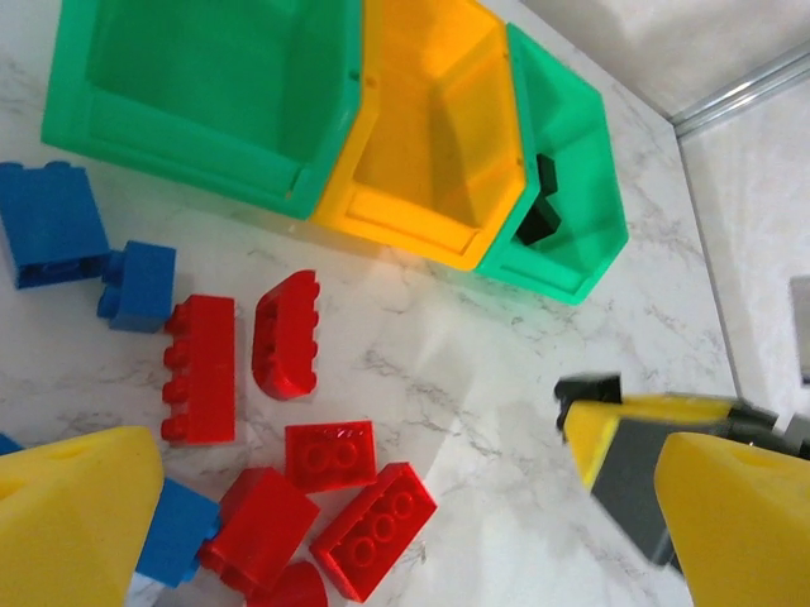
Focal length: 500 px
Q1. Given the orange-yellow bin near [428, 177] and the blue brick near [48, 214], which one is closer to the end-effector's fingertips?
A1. blue brick

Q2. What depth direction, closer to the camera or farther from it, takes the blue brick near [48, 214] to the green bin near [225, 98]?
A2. farther

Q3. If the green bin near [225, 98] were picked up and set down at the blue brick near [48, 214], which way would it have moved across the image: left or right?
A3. left

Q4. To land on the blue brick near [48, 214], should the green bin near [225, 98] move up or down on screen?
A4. down

